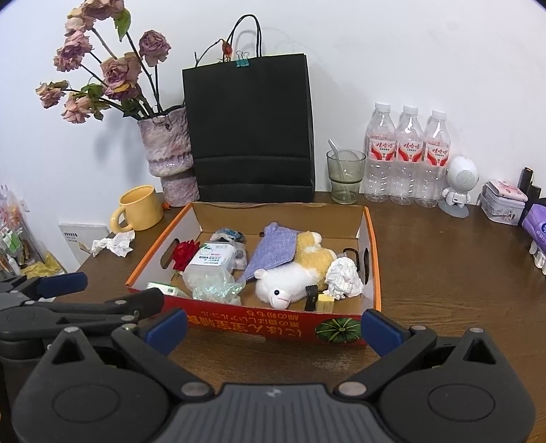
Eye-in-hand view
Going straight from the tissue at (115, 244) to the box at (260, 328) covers 42 centimeters.
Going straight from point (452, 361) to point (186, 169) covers 63 centimeters.
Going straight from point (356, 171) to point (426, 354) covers 52 centimeters.
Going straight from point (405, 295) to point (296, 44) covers 54 centimeters.
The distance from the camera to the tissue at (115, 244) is 53 centimeters.
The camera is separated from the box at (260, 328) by 31 centimeters.
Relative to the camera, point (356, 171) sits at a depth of 55 centimeters.
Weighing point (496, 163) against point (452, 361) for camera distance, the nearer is point (452, 361).
